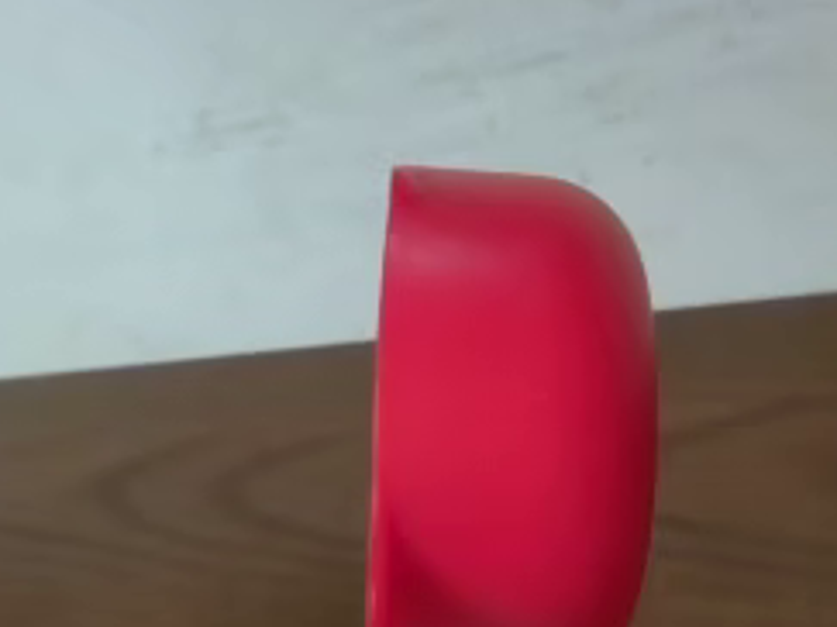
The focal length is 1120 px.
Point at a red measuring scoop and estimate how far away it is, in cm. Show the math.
Position in the image: (514, 380)
Edges: (372, 458), (651, 470)
Size in the image = √((651 − 372)² + (470 − 458)²) = 279 px
True size ≈ 2.6 cm
Distance from the camera = focal length × true size ÷ size in the image = 1120 × 2.6 ÷ 279 = 10.4 cm
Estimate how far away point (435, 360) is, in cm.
10.3
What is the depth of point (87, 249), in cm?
65.3
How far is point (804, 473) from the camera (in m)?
0.432
